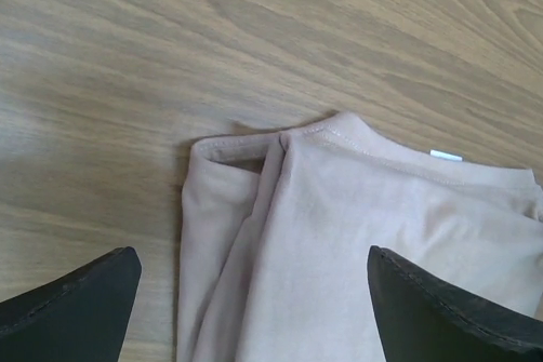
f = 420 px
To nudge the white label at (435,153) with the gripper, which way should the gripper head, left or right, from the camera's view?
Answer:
right
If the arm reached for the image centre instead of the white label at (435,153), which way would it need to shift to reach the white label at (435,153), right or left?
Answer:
right
